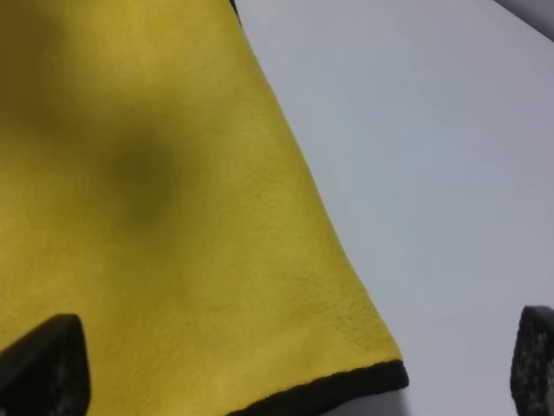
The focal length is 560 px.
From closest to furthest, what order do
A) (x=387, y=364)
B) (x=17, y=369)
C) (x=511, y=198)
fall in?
(x=17, y=369), (x=387, y=364), (x=511, y=198)

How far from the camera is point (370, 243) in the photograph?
0.853 ft

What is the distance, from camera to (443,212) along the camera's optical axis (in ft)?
0.90

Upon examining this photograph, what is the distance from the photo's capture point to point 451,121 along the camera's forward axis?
29.9cm

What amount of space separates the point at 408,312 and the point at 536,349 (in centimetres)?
14.7

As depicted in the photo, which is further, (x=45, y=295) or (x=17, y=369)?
(x=45, y=295)

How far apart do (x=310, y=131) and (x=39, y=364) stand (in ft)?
0.68

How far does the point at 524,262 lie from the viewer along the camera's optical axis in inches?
10.63

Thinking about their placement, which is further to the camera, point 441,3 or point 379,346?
point 441,3

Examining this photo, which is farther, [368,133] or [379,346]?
[368,133]

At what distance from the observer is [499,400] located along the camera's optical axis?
0.786 feet

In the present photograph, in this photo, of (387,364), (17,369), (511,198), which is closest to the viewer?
(17,369)

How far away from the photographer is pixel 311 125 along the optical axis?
0.925 feet

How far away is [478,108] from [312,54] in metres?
0.10

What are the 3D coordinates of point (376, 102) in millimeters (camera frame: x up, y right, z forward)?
(55, 52, 295)

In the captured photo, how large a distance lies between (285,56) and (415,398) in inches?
7.06

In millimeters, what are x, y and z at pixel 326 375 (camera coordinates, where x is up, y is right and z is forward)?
(-62, 18, 208)

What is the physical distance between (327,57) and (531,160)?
120mm

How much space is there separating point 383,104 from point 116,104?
0.440 feet

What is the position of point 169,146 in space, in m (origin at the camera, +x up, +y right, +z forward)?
(0.028, -0.049, 0.256)

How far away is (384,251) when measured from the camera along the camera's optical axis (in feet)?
0.85

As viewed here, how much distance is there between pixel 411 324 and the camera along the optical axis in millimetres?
247

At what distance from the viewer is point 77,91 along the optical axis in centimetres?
26.4
